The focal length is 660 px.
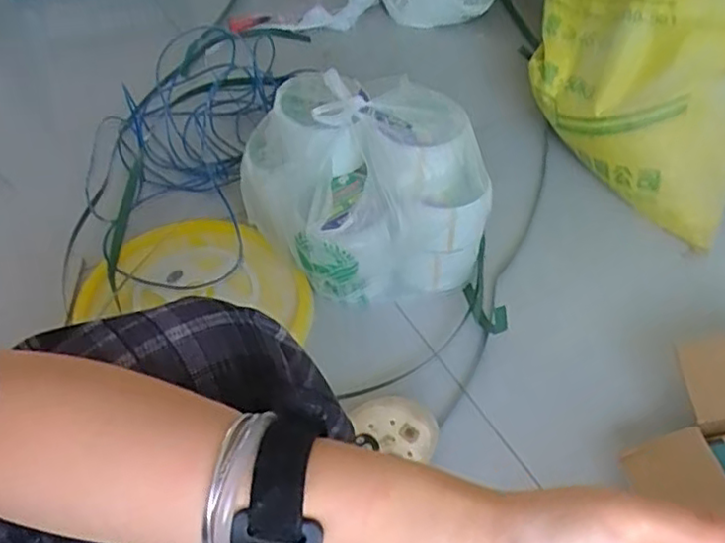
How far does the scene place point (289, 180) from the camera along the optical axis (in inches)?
37.49

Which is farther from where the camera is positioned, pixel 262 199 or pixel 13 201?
pixel 13 201

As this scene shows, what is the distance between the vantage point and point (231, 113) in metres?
1.33

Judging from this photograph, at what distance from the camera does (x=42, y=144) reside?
3.648 ft

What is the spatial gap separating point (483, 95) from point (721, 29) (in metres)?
0.81

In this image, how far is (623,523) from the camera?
226 millimetres

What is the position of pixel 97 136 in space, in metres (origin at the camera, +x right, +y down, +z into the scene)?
(-0.423, -0.215, 1.047)

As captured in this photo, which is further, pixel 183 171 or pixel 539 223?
pixel 183 171

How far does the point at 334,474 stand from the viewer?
0.849ft

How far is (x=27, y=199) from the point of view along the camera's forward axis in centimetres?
119.8

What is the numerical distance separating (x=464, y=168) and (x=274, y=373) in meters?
0.59

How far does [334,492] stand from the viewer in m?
0.25

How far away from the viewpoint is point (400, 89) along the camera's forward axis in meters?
0.93

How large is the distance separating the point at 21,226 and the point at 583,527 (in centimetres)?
125.0

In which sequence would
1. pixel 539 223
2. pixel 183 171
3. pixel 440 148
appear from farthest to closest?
1. pixel 183 171
2. pixel 539 223
3. pixel 440 148

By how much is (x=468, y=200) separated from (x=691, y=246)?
44.8 cm

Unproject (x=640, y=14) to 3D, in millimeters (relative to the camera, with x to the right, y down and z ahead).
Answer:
(457, -423, 1077)

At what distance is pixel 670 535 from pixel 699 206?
0.99 metres

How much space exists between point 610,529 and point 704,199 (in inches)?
39.71

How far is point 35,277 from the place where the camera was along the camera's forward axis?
132.3 cm

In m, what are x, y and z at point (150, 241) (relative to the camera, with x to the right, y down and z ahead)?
(-0.331, -0.047, 1.023)

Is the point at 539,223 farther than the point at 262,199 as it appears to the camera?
Yes

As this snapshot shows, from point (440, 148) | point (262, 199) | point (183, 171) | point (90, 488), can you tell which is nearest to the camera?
point (90, 488)
